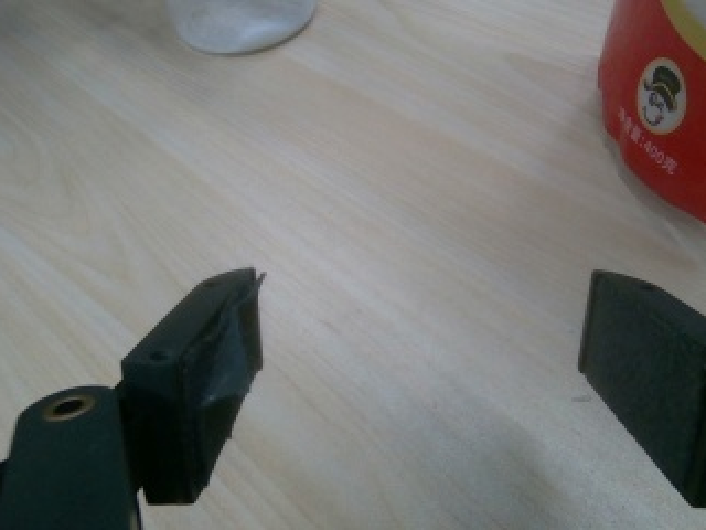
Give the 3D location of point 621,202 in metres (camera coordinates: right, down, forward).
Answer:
(0.097, -0.023, 0.168)

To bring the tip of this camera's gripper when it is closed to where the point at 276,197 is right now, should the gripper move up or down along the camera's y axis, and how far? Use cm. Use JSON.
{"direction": "up", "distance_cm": 3.3}

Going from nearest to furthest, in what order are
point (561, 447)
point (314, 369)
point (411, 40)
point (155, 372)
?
point (155, 372), point (561, 447), point (314, 369), point (411, 40)

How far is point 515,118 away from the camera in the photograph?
0.20 meters

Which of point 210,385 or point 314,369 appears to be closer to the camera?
point 210,385

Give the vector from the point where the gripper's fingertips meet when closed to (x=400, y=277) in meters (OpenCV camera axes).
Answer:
(0.002, -0.002, 0.049)

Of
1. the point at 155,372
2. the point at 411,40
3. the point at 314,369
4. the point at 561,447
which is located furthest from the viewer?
the point at 411,40

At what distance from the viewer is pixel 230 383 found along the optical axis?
8.2 centimetres

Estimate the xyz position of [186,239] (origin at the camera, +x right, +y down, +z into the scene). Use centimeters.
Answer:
(-6.2, -0.9, 18.2)

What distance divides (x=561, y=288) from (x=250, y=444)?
0.11 m

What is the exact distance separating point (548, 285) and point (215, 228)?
121 mm

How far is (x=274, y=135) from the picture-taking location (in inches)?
8.27

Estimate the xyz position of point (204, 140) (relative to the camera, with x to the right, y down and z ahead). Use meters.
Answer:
(-0.065, -0.055, 0.214)

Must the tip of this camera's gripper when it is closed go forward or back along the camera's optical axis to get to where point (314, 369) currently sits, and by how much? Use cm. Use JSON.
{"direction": "forward", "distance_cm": 3.3}

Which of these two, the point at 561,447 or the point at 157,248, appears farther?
the point at 157,248

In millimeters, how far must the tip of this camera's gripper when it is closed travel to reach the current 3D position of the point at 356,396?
43

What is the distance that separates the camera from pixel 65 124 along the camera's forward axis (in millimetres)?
233

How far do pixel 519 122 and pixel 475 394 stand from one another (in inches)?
4.75

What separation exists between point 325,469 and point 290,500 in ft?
0.04

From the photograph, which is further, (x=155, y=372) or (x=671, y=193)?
(x=671, y=193)

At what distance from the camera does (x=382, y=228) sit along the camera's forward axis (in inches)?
6.84

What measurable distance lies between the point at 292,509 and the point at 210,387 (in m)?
0.07

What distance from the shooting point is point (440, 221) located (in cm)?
17.3

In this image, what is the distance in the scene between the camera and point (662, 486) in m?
0.12

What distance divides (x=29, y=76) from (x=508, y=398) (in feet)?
0.94

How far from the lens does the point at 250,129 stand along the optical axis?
0.21 metres

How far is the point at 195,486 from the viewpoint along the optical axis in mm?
69
